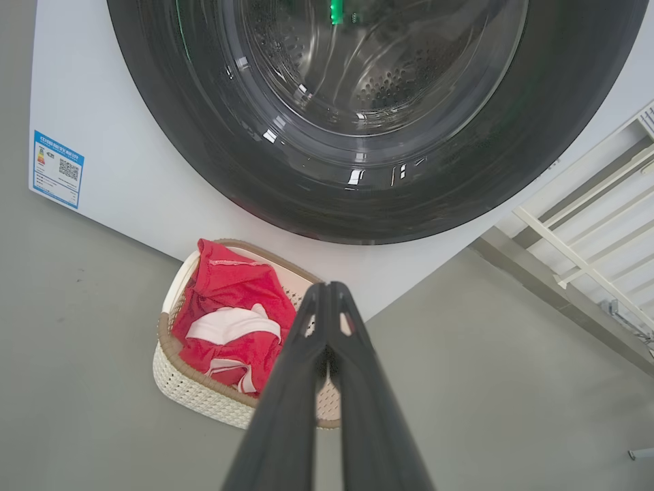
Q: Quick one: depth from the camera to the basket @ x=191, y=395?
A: Roughly 40.1 centimeters from the viewpoint.
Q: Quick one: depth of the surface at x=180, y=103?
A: Roughly 37.3 centimeters from the viewpoint.
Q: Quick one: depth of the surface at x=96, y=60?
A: Roughly 38.2 centimeters from the viewpoint.
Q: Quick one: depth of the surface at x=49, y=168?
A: Roughly 48.6 centimeters from the viewpoint.
